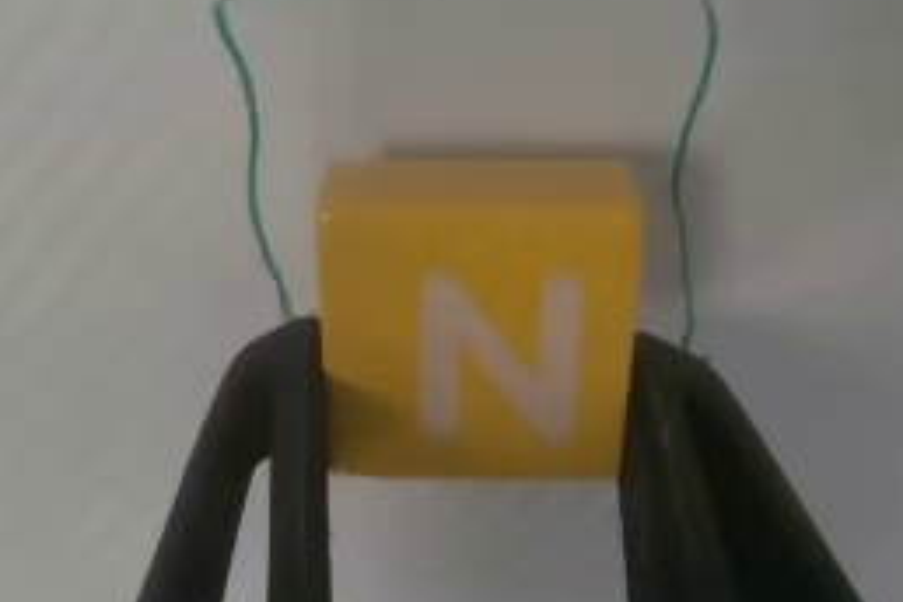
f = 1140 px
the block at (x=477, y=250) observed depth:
4 inches
